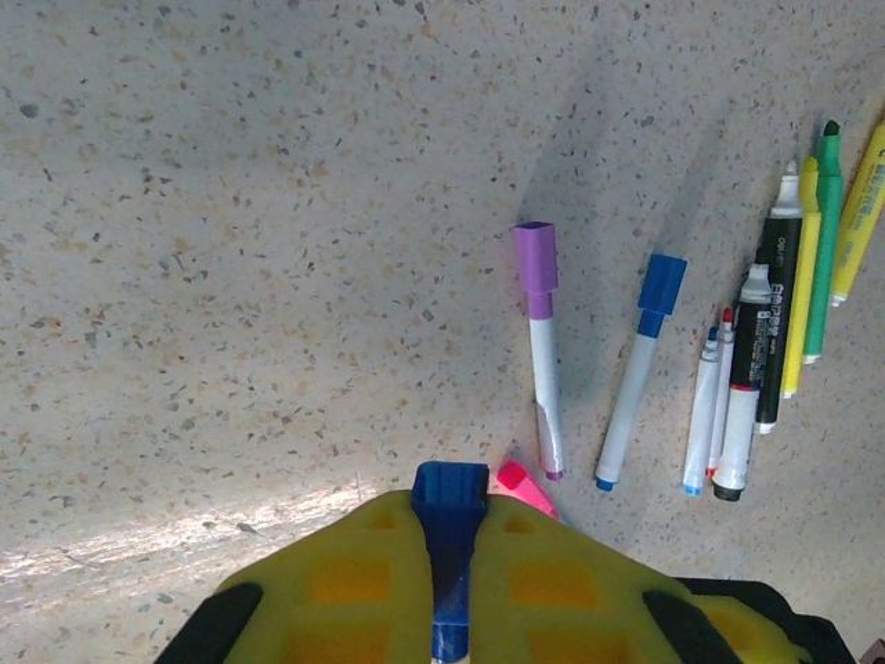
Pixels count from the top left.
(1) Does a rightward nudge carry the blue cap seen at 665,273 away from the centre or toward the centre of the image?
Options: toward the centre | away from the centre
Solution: away from the centre
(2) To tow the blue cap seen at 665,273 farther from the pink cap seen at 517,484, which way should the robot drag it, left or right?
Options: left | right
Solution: right
